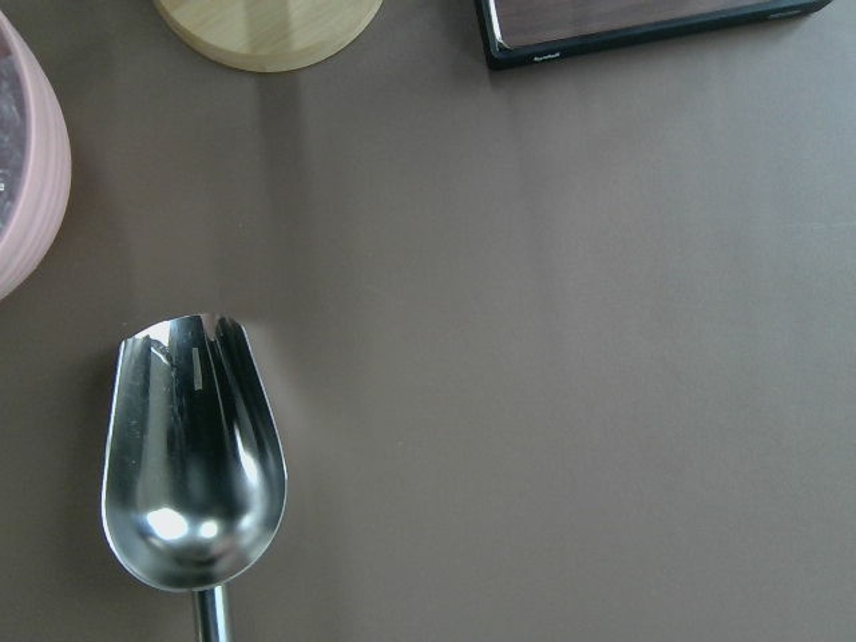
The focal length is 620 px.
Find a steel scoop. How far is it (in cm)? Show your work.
Position in the image: (194, 456)
Endpoints: (193, 316), (193, 593)
Apparent span = 593 − 316 = 277 px
Actual span ≈ 14.9 cm
Depth = focal length × actual span / apparent span = 620 × 14.9 / 277 = 33.4 cm
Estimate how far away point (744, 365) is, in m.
0.37
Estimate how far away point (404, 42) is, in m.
0.37
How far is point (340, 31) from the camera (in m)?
0.36
